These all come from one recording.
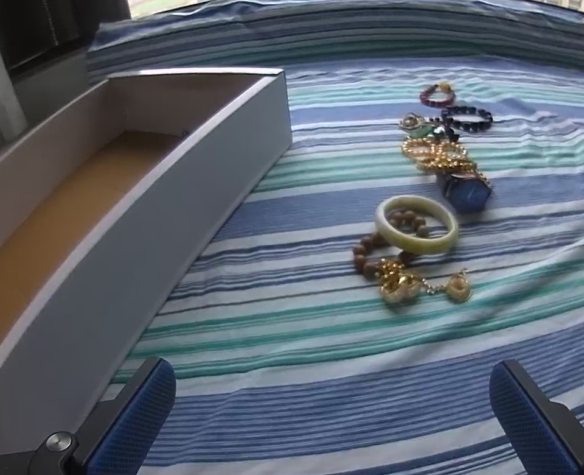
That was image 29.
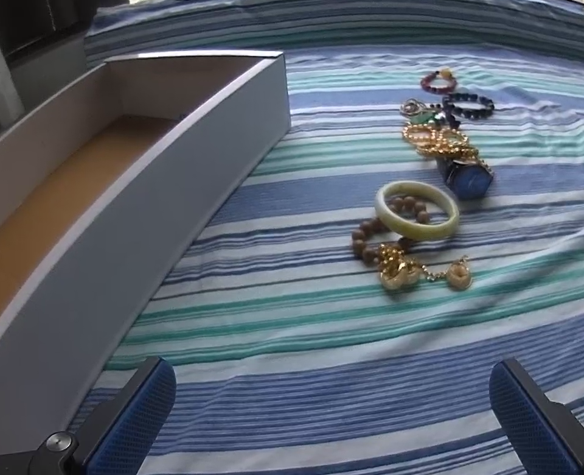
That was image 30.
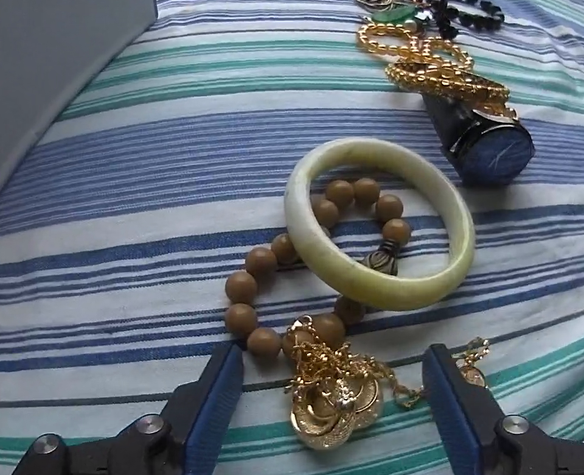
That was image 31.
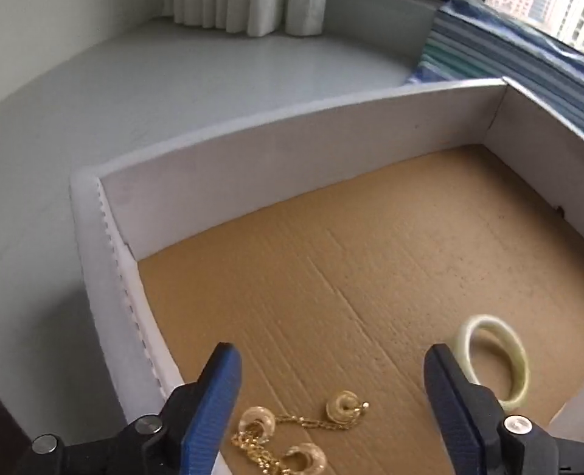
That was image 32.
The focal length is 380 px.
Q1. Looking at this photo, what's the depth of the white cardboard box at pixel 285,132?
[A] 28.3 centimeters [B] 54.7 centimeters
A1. [A] 28.3 centimeters

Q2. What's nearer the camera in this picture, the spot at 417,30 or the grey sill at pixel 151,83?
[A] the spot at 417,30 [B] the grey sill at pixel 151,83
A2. [B] the grey sill at pixel 151,83

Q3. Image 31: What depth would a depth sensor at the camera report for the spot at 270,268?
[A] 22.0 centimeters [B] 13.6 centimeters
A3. [B] 13.6 centimeters

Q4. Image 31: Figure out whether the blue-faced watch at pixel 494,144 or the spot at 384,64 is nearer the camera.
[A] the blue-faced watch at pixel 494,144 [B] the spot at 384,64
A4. [A] the blue-faced watch at pixel 494,144

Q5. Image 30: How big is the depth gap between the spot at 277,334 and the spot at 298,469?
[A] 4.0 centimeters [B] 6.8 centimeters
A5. [B] 6.8 centimeters

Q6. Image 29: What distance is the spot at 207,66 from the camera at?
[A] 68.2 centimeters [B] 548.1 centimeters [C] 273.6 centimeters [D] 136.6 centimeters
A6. [A] 68.2 centimeters

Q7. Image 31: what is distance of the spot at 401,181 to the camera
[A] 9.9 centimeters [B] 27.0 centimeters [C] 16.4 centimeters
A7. [C] 16.4 centimeters

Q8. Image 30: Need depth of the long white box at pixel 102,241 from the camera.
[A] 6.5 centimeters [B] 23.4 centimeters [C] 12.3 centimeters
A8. [B] 23.4 centimeters

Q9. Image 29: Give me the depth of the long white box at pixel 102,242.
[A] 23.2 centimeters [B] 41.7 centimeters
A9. [A] 23.2 centimeters

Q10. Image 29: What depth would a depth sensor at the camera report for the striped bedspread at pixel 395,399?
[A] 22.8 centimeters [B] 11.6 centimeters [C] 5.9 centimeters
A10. [A] 22.8 centimeters

